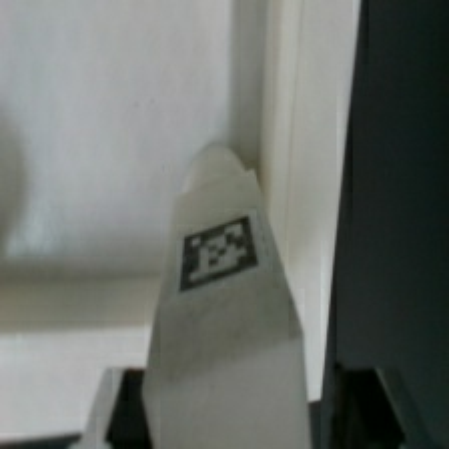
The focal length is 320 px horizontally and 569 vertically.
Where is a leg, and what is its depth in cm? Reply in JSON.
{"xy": [221, 261], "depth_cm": 8.4}
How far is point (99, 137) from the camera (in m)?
0.138
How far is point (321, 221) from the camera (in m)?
0.125
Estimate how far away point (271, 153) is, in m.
0.120
